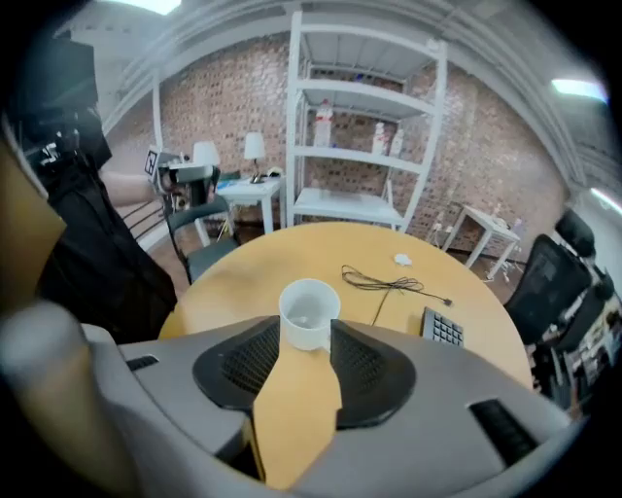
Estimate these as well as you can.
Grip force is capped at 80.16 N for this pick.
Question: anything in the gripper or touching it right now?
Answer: A white mug is right at the fingertips, but I can't tell whether it's actually being gripped.

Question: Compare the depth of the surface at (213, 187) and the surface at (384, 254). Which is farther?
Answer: surface at (384, 254)

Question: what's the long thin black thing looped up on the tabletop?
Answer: It's a cable, loosely coiled.

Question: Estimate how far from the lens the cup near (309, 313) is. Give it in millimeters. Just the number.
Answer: 263

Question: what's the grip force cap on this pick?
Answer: The grip force is capped at 80.16 N.

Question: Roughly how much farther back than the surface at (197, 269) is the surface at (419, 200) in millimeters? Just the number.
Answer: 656

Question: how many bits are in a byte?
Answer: There are 8 bits in a byte.

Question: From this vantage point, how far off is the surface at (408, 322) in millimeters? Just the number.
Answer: 256

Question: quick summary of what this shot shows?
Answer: A gripper is reaching toward a white mug on a round wooden table, with a cable and a keypad nearby and white shelves against a brick wall behind.

